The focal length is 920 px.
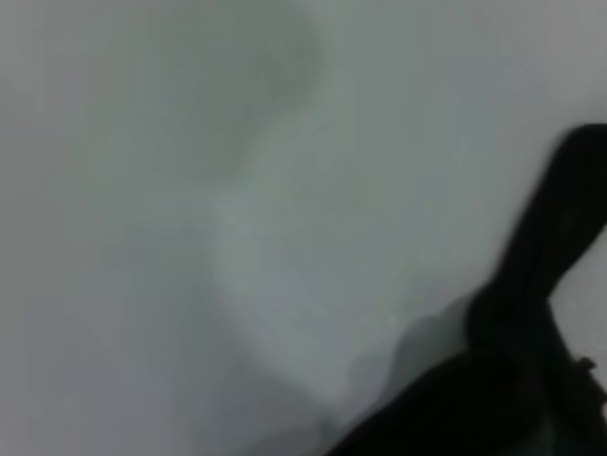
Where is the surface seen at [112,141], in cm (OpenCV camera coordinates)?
(-4.3, -1.9, 20.3)

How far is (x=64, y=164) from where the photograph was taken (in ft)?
0.658

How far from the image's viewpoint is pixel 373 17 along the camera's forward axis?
0.711 feet

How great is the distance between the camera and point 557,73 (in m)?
0.225

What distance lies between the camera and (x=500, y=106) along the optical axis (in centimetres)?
22.2

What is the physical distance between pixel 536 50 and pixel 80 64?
0.354 ft

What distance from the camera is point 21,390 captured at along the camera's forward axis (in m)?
0.196

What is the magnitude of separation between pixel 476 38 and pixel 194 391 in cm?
10.5

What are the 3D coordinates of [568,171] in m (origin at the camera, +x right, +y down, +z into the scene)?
(0.063, -0.013, 0.224)

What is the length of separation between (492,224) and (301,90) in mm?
55

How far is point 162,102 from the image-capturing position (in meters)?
0.206

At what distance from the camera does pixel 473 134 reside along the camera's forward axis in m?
0.220

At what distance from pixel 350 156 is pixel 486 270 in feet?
0.136

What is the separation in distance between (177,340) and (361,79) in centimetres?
7.3

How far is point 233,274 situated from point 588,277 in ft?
0.275

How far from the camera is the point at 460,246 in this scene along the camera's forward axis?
0.715 feet

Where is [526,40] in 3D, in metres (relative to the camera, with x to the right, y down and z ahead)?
(0.053, -0.045, 0.224)

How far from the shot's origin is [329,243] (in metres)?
0.212
